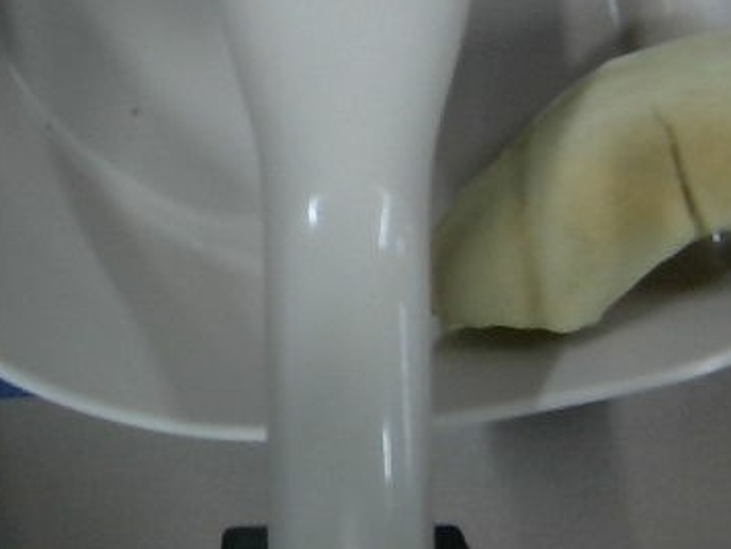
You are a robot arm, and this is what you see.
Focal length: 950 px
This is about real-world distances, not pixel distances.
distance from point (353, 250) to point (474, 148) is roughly 2.8 inches
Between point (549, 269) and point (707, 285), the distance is 1.5 inches.
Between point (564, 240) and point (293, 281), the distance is 2.4 inches.
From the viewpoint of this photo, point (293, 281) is 5.1 inches away.
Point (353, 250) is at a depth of 5.0 inches.
